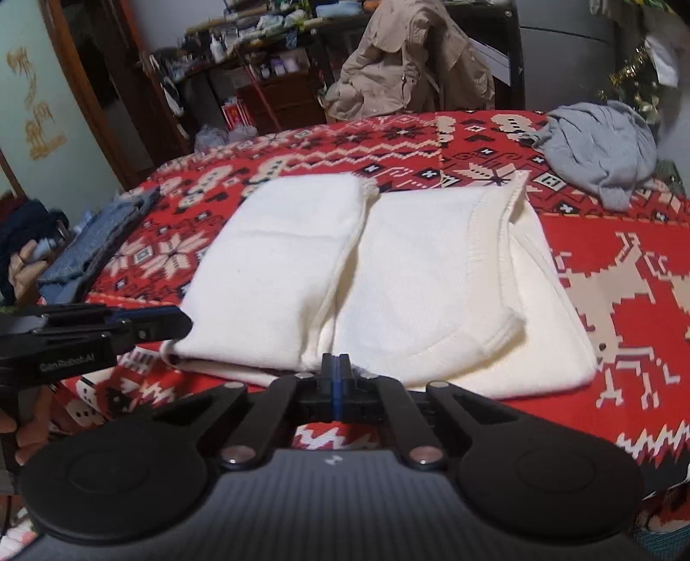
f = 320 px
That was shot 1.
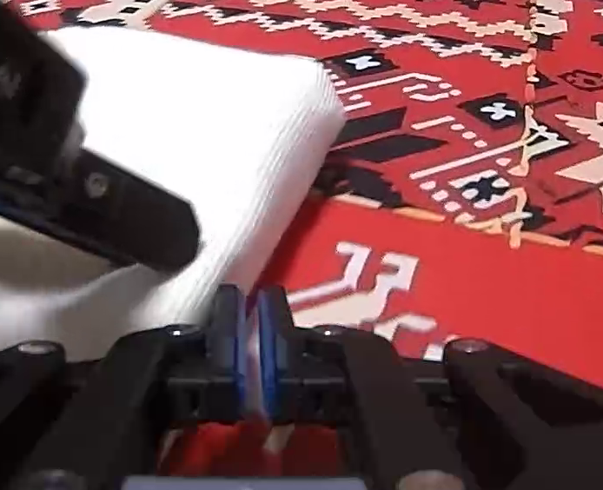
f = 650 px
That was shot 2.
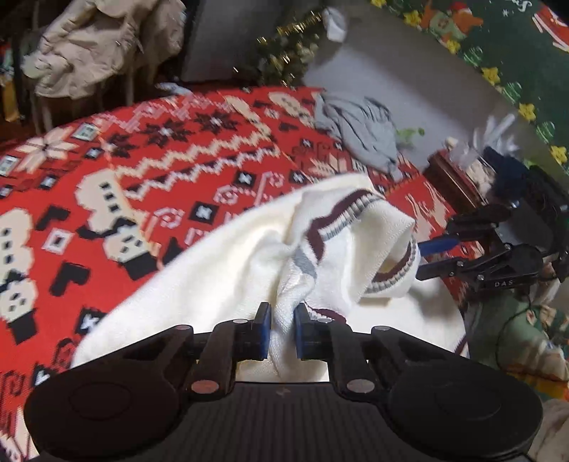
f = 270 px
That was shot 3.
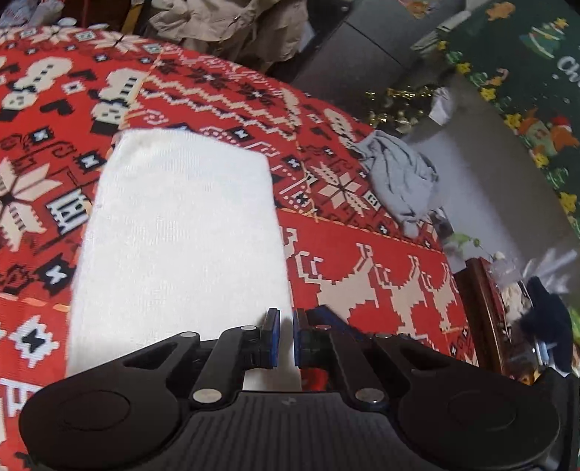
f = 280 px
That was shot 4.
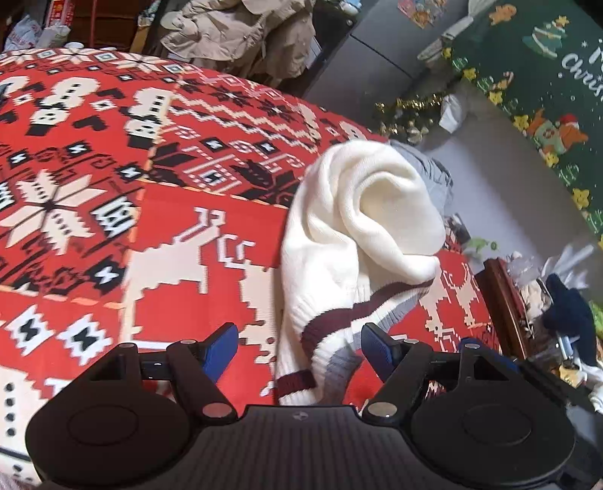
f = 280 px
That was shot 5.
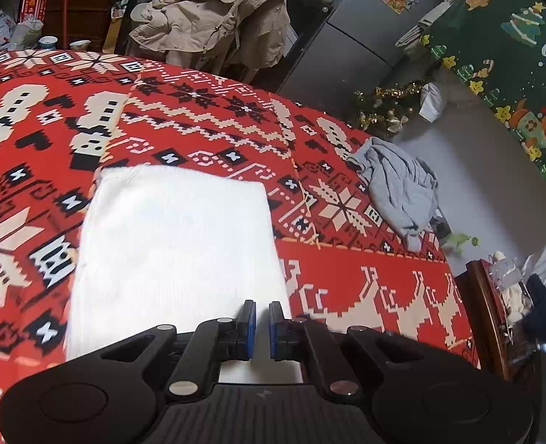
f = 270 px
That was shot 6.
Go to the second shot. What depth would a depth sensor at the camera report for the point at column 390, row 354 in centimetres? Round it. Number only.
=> 10
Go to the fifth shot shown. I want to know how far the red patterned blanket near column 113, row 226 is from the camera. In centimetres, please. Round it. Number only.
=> 18
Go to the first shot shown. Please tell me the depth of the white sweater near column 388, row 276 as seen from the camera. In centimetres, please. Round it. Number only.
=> 22
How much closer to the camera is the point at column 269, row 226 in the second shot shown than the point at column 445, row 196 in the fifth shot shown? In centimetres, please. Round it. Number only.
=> 28
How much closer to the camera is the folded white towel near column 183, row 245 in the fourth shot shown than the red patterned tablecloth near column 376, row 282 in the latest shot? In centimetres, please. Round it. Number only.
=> 14
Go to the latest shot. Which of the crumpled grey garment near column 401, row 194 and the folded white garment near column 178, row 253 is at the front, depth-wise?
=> folded white garment
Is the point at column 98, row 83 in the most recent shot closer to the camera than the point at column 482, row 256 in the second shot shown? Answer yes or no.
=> No
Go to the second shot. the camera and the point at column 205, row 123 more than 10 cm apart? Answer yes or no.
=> Yes
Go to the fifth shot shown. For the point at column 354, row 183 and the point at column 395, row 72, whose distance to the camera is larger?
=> point at column 395, row 72
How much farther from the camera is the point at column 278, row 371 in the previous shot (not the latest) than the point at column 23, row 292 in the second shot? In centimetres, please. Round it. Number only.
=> 4
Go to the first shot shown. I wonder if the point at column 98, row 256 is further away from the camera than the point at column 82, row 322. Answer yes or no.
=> Yes
